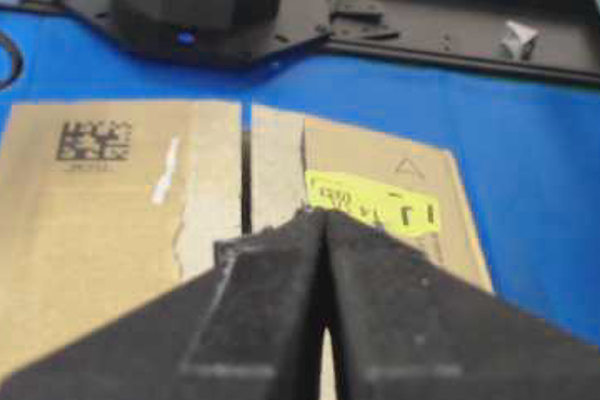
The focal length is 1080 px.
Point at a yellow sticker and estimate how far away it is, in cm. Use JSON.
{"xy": [407, 214], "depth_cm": 46.9}
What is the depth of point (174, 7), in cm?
76.0
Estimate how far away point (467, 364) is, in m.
0.096
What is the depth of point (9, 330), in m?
0.367
